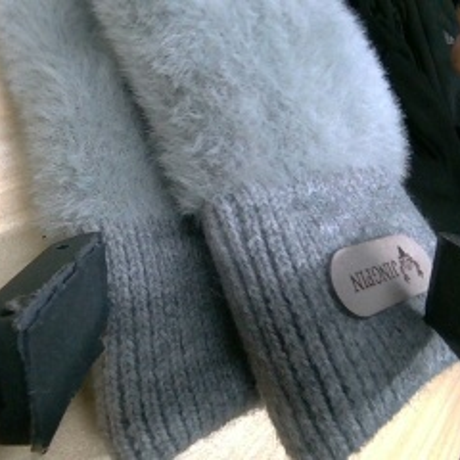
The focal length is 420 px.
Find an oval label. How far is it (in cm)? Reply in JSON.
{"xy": [382, 275], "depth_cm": 10.9}
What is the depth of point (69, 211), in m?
0.096
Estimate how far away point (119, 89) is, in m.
0.111
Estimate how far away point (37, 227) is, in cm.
11.8
